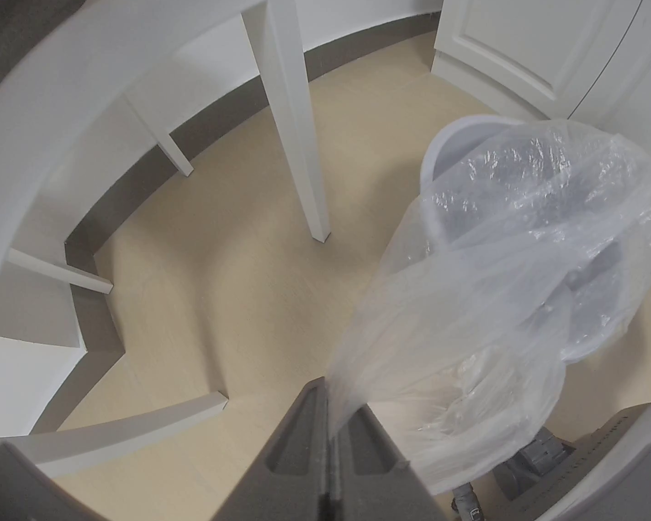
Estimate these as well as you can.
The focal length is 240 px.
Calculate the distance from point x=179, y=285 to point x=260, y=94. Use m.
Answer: 0.497
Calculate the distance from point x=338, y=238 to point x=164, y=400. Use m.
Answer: 0.433
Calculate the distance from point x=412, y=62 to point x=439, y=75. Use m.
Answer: 0.109
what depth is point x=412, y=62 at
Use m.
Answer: 0.594
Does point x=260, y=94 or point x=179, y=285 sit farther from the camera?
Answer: point x=260, y=94
